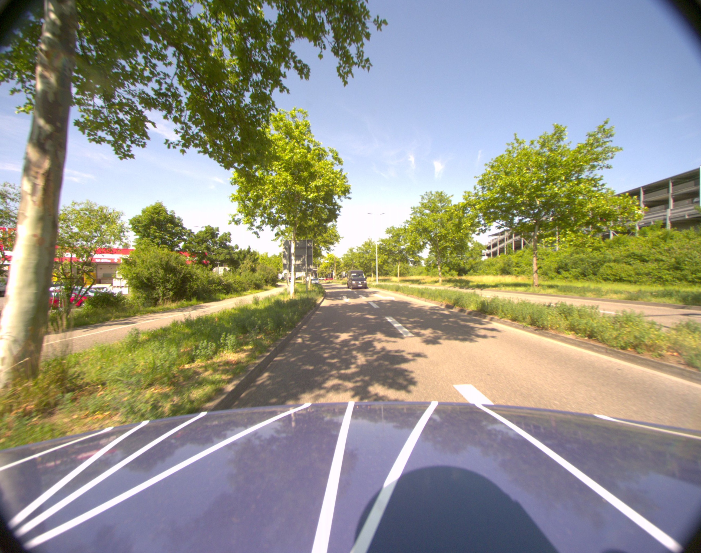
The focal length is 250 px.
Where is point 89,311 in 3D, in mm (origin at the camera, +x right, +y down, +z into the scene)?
(-15494, 1882, 14510)

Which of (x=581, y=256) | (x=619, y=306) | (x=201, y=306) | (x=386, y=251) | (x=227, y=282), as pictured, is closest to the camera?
(x=619, y=306)

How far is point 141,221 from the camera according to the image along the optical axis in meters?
23.8

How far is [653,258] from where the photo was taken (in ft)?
80.8

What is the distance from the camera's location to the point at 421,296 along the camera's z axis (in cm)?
1506

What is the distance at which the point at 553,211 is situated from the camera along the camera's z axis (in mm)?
19352

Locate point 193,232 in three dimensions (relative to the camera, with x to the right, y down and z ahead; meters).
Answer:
(-20.20, -5.90, 31.33)

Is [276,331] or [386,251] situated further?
[386,251]

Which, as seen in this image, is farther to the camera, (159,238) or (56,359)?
(159,238)

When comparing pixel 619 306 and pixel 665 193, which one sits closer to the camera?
pixel 619 306

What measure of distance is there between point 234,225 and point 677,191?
84.4m

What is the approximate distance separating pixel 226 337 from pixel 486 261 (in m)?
63.5

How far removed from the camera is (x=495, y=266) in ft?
157

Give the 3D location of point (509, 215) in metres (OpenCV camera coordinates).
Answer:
(13.74, -5.60, 21.46)

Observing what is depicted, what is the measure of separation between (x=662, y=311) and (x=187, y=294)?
23230 millimetres

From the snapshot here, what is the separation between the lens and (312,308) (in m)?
11.6

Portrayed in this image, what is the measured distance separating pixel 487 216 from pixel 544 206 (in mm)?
4320

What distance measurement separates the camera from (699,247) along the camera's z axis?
72.4 ft

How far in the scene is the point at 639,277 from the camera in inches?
892

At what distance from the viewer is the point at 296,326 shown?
7.86 m

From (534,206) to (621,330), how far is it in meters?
16.3

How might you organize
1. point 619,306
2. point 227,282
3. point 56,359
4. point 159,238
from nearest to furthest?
point 56,359 → point 619,306 → point 227,282 → point 159,238

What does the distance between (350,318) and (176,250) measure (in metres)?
23.5
